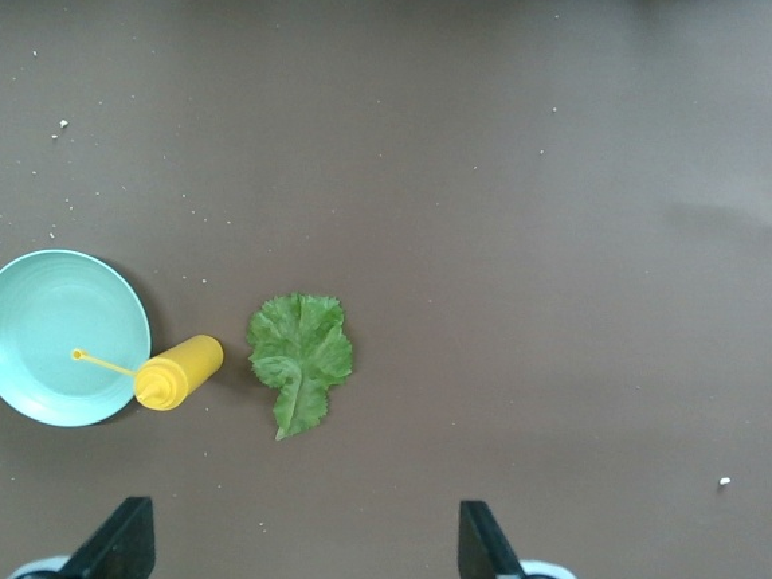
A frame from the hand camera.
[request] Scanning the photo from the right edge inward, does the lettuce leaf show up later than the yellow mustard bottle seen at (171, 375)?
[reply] No
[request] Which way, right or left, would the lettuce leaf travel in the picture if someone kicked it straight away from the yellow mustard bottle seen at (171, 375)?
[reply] Right
